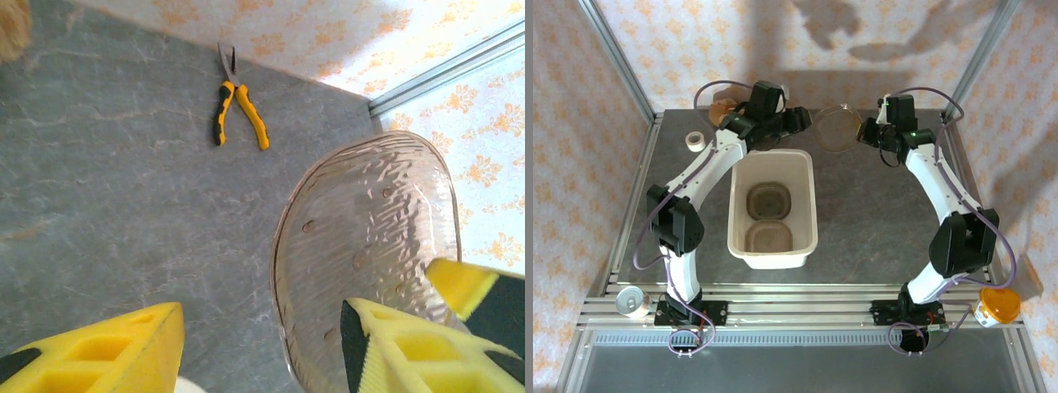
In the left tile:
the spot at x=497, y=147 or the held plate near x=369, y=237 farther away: The spot at x=497, y=147
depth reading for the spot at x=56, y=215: 29.2 cm
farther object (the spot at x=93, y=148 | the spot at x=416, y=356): The spot at x=93, y=148
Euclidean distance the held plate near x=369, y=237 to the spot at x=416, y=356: 11.9 cm
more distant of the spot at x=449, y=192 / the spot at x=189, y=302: The spot at x=189, y=302
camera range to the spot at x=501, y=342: 17.7 cm
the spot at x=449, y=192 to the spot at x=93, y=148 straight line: 31.5 cm
